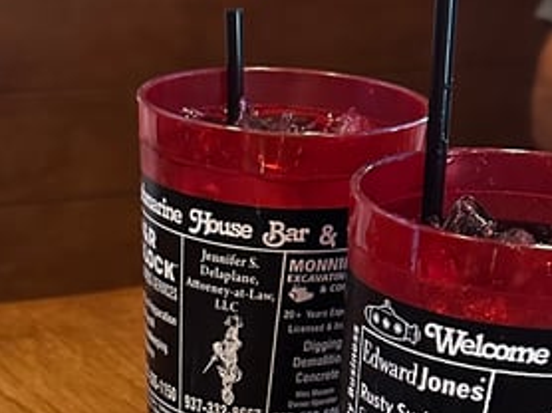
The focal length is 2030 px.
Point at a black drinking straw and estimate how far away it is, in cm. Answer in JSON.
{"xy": [233, 64], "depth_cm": 65.3}
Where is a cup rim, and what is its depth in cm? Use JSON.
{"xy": [280, 72], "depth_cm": 69.3}
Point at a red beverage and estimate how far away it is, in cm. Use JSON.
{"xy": [251, 334], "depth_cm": 63.4}
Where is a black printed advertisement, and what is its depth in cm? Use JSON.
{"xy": [245, 356], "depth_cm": 63.7}
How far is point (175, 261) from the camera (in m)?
0.636
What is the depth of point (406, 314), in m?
0.556
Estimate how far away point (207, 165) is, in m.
0.619
